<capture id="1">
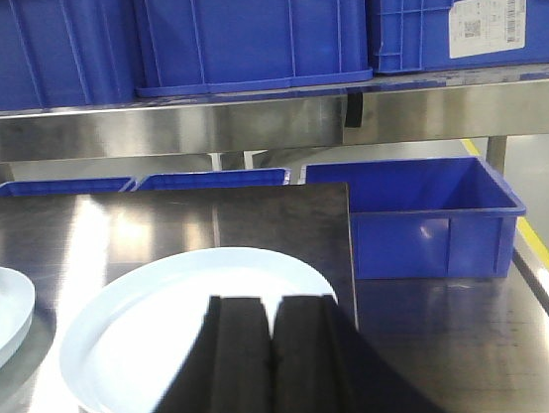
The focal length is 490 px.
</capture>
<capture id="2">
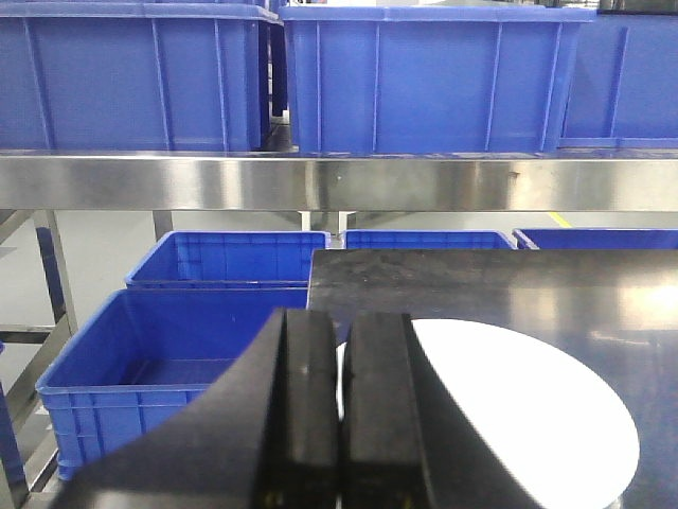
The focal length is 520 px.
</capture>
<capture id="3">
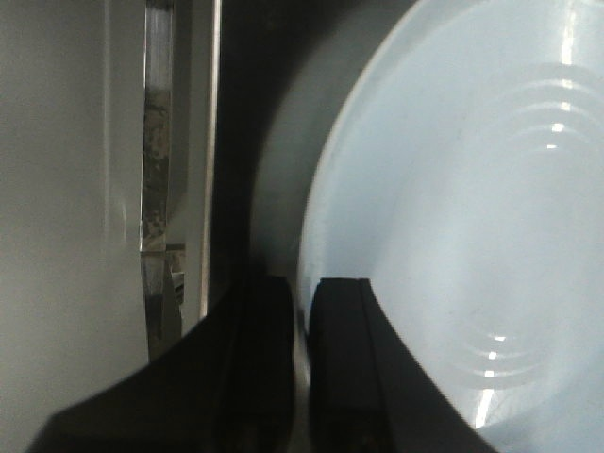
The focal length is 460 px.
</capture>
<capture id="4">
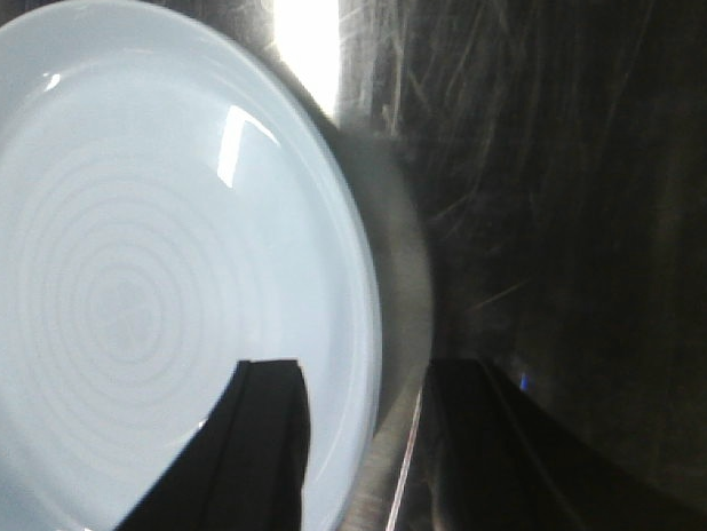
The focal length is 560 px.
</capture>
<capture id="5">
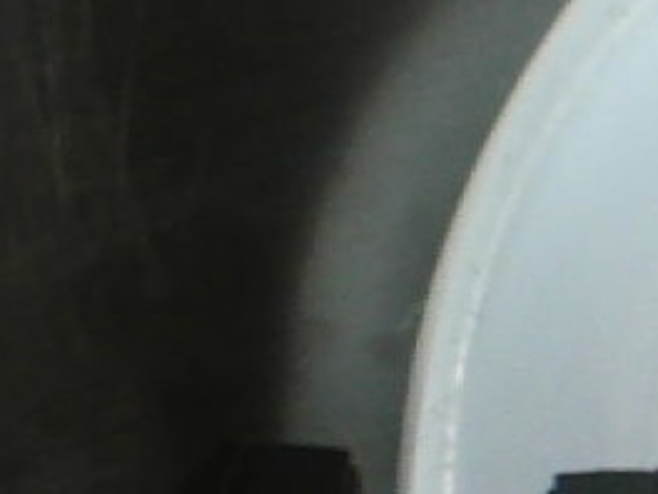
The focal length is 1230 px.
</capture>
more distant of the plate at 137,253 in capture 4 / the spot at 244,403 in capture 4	The plate at 137,253 in capture 4.
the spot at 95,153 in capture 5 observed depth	13.4 cm.
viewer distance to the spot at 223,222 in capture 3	11.7 cm.
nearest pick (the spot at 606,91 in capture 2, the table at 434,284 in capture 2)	The table at 434,284 in capture 2.
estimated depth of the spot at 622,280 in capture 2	52.8 cm.
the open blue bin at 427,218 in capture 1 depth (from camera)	109.8 cm.
